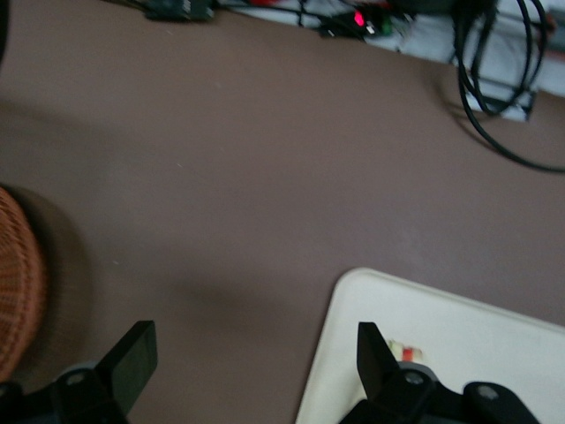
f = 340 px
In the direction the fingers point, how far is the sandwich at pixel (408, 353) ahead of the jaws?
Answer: Around 20 cm forward.
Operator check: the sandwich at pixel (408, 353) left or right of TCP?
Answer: Right, I think.
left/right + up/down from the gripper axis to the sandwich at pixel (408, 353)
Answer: You'd move 15 cm right and 14 cm down.
